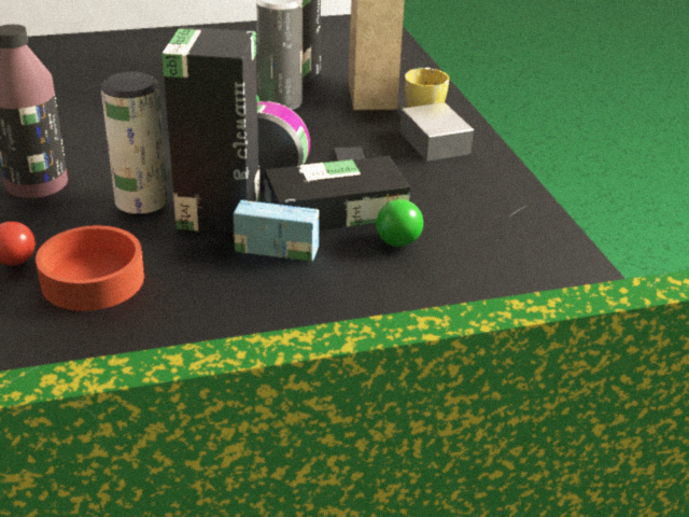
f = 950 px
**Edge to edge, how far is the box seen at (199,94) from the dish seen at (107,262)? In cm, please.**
6.3 centimetres.

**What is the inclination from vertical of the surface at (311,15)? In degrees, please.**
0 degrees.

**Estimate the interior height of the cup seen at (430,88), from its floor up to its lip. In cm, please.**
4.4 centimetres.

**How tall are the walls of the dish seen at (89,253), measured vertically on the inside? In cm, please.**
2.7 centimetres.

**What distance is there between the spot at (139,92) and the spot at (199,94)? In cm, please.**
6.8 centimetres.

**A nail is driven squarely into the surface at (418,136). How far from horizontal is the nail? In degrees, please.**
1 degree.

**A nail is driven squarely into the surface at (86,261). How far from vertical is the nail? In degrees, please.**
0 degrees.

